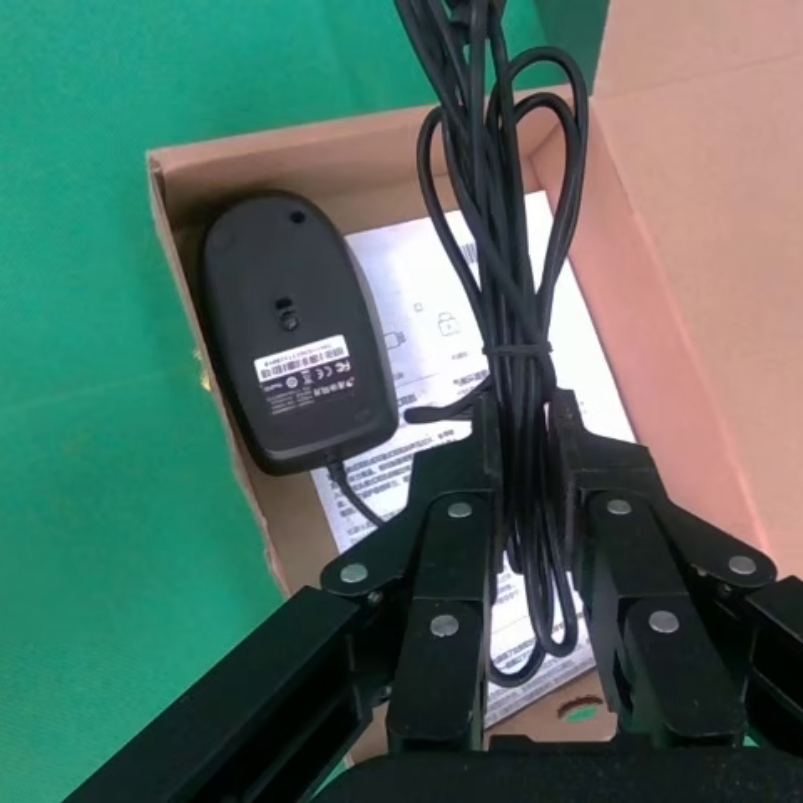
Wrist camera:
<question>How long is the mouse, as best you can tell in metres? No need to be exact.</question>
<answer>0.10 metres</answer>
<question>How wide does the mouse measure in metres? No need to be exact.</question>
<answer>0.06 metres</answer>
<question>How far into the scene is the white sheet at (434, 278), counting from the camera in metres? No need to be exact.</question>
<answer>0.32 metres</answer>
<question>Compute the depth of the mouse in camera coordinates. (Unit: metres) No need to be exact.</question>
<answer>0.26 metres</answer>
